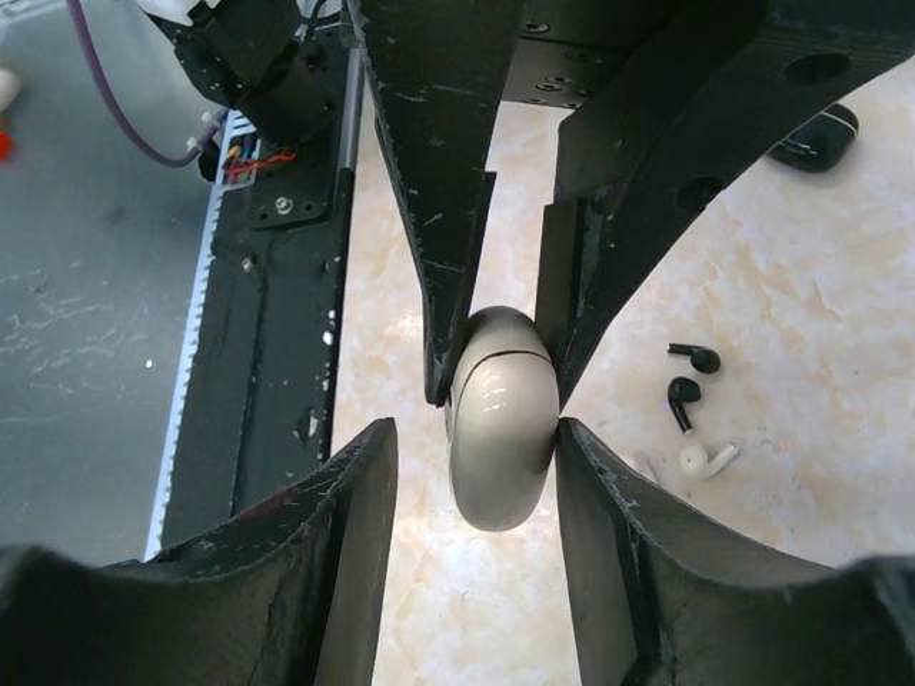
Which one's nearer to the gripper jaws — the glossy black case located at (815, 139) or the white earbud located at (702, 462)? white earbud
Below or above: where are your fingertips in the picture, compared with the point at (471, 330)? below
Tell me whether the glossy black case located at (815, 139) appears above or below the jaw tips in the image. above
